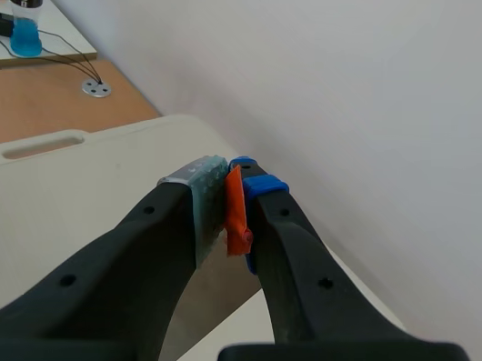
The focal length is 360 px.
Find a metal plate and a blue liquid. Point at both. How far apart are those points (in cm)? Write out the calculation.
Metal plate: at (95, 90), depth: about 91.7 cm
Blue liquid: at (25, 43), depth: about 87.6 cm
Gap across the image: about 19.6 cm
Depth gap = 91.7 - 87.6 = 4.1 cm
Total distance = sqrt(gap across the image^2 + depth gap^2) = sqrt(19.6^2 + 4.1^2) = 20.0 cm
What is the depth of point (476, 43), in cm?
47.4
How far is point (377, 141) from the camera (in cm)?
60.2
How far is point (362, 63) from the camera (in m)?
0.578
